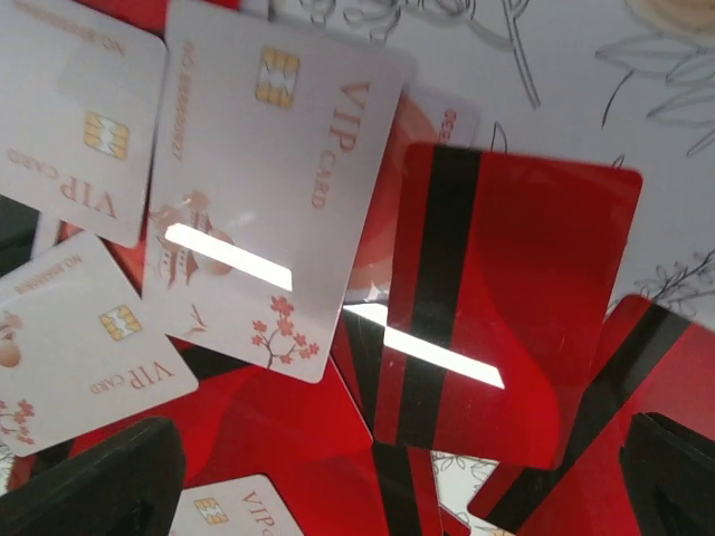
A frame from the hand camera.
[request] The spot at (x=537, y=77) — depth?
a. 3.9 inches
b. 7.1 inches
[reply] a.
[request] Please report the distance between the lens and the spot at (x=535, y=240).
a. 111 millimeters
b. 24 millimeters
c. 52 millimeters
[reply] a.
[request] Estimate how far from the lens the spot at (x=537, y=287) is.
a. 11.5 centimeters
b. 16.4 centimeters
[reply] a.
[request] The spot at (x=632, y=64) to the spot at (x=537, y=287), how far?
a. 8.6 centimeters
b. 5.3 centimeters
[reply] b.
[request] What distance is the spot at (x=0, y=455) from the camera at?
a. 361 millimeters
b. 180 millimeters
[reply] b.
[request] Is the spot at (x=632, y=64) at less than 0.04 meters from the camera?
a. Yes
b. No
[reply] b.
